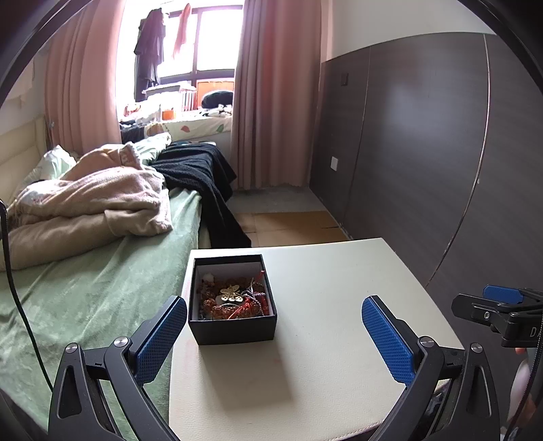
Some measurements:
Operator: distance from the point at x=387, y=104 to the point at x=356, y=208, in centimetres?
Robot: 62.2 centimetres
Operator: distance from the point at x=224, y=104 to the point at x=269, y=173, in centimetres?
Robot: 74.0 centimetres
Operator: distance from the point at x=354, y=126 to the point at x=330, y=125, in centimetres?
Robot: 33.3 centimetres
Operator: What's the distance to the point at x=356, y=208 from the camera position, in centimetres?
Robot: 115.1 centimetres
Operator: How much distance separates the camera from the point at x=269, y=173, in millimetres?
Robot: 1683 millimetres
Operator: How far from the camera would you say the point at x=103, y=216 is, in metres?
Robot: 0.366 metres
